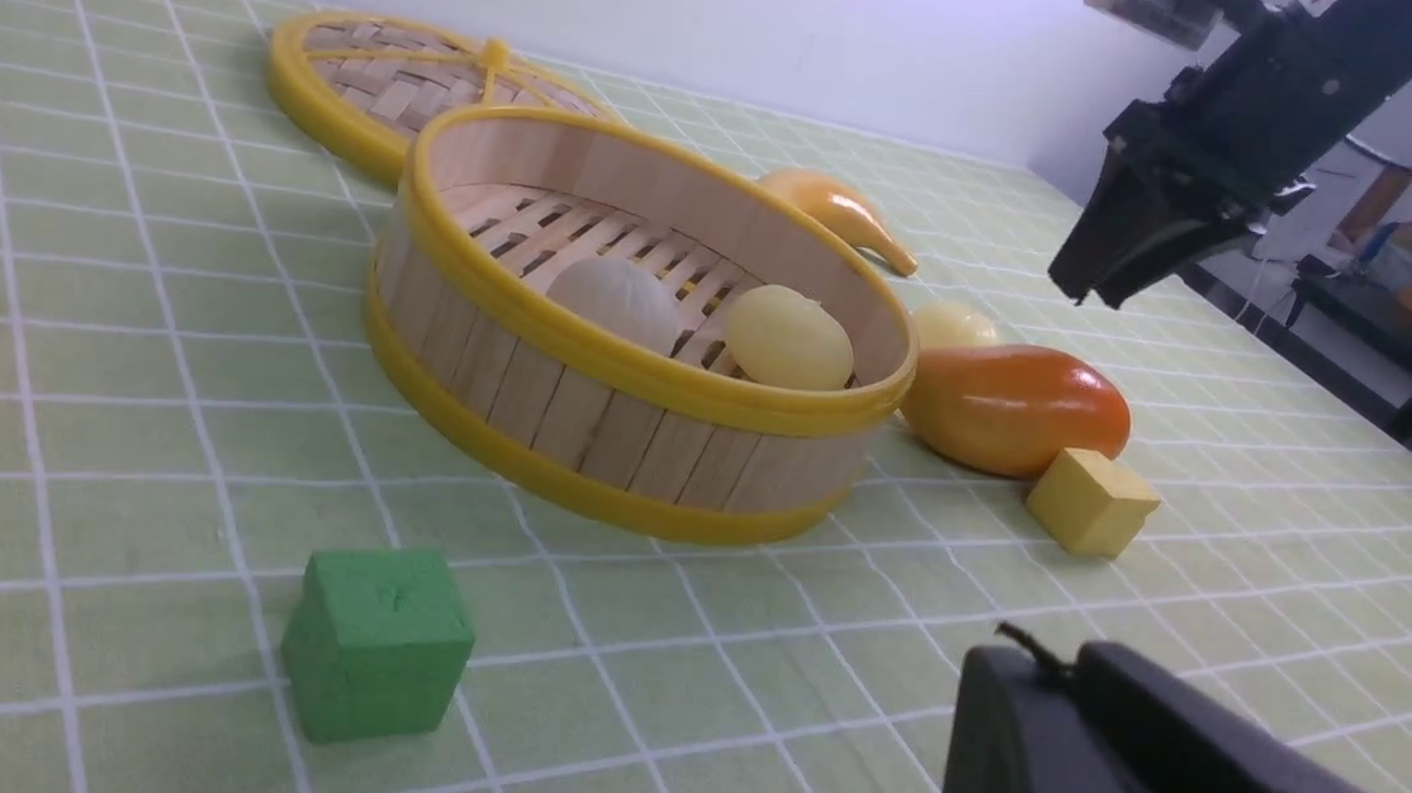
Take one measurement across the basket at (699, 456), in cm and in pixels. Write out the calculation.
True span ~ 19.5 cm
Edge pixels: (391, 212), (866, 449)
Span in pixels = sqrt((866 - 391)**2 + (449 - 212)**2) = 531 px
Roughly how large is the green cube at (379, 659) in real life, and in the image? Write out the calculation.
True span ~ 4.6 cm
Edge pixels: (368, 551), (388, 735)
Span in pixels = sqrt((388 - 368)**2 + (735 - 551)**2) = 185 px
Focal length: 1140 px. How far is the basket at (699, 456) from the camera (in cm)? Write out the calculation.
Depth = focal length * true span / span in pixels = 1140 * 19.5 / 531 = 41.9 cm
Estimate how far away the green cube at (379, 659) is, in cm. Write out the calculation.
Depth = focal length * true span / span in pixels = 1140 * 4.6 / 185 = 28.3 cm
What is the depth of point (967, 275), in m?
0.78
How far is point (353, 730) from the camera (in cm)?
28.4
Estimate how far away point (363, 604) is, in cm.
27.7
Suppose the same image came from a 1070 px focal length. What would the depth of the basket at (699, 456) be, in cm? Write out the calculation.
Depth = focal length * true span / span in pixels = 1070 * 19.5 / 531 = 39.3 cm
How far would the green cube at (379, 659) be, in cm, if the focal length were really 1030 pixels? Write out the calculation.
Depth = focal length * true span / span in pixels = 1030 * 4.6 / 185 = 25.6 cm
